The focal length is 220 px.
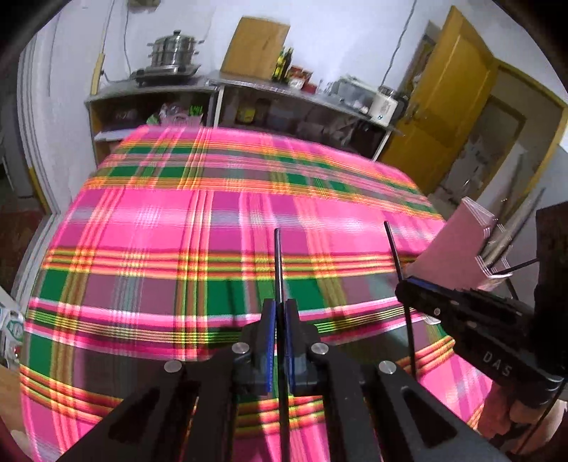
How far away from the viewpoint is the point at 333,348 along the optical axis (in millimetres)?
79

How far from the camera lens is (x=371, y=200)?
14.85 inches

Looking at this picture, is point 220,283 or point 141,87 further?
point 141,87

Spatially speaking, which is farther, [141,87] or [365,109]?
[365,109]

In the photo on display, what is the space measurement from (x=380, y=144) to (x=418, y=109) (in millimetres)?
429

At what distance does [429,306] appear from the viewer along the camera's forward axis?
0.403ft

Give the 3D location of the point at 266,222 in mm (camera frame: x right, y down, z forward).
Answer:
(-18, -32, 263)

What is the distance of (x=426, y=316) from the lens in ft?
0.78

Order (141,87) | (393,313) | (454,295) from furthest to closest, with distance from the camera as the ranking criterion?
(141,87) → (393,313) → (454,295)

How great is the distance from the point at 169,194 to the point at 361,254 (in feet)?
0.86

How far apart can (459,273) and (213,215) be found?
0.995 ft

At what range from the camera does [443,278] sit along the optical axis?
21.7cm

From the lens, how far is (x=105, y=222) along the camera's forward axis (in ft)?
0.63

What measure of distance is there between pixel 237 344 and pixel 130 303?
0.14 metres

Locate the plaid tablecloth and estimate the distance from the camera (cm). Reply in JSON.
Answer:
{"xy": [185, 227], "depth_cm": 22.4}

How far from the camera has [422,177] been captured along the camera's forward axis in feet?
5.11

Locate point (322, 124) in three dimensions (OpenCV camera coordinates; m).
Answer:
(0.286, -0.871, 1.332)

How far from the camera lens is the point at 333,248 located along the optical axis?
0.871 ft
